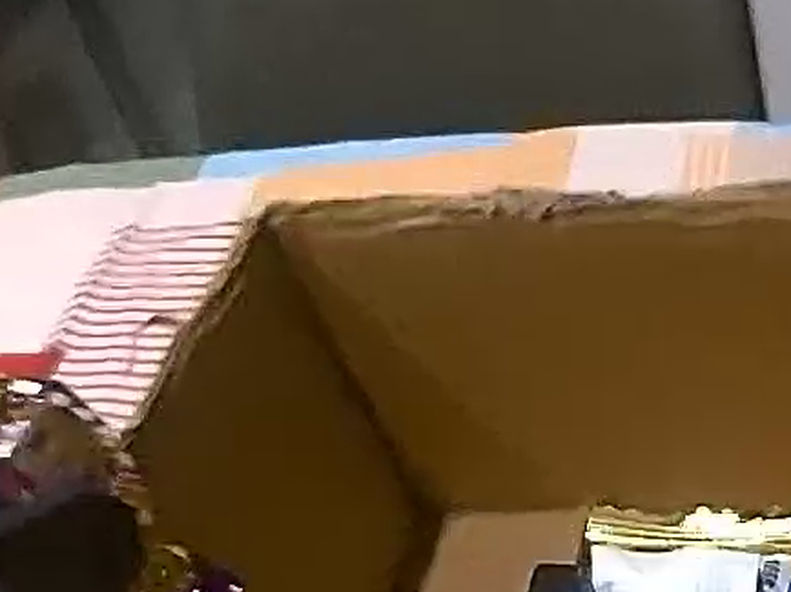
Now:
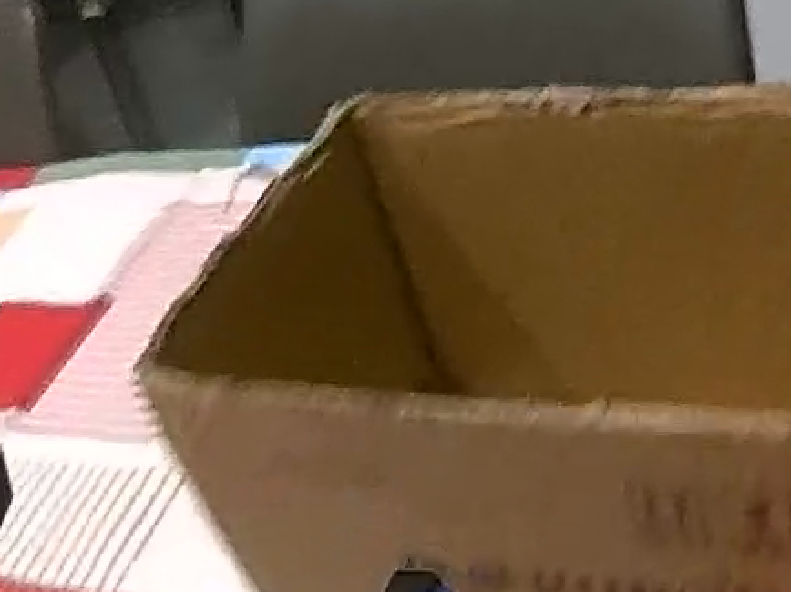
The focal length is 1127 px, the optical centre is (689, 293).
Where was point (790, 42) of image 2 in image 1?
out of view
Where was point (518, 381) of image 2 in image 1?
[499, 479]
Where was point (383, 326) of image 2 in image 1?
[339, 441]
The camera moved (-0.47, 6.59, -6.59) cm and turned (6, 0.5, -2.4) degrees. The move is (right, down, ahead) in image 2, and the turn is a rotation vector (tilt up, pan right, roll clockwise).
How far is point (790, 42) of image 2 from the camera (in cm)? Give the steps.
Same point in image 1: out of view, so can't triangulate
Estimated depth ≈ 141.8 cm
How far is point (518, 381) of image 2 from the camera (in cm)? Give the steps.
Same point in image 1: (499, 479)
Lens distortion: small
With the camera's turn undone = (499, 479) rotated by (-6, -0.5, 2.4) degrees = (474, 595)
Parallax in y = 595 - 381 = 214 px
Pixels from centre = 595 - 293 = 302 px
Depth = (focal length * move down - pixels from centre * move ahead) / parallax = (1127 * 6.59 - 302 * (-6.59)) / 214 = (7426.93 - (-1990.18)) / 214 = 9417.11 / 214 = 44.0 cm
